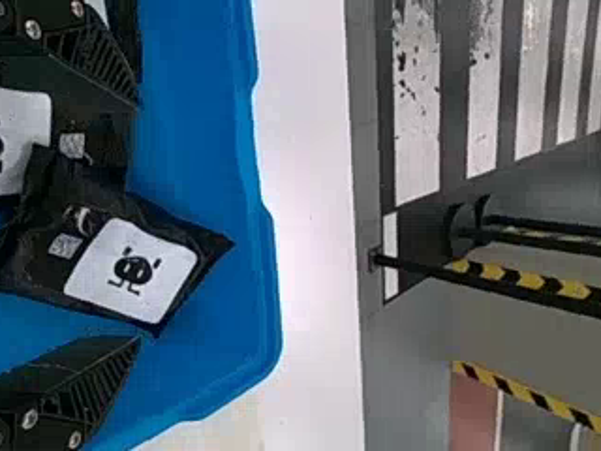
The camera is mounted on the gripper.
In this image, the depth of the point at (301, 408) is roughly 44.1 cm.
The distance between the lens and the point at (528, 96) is 289.4 cm.
Looking through the camera, the point at (183, 179) is about 29.6 cm away.
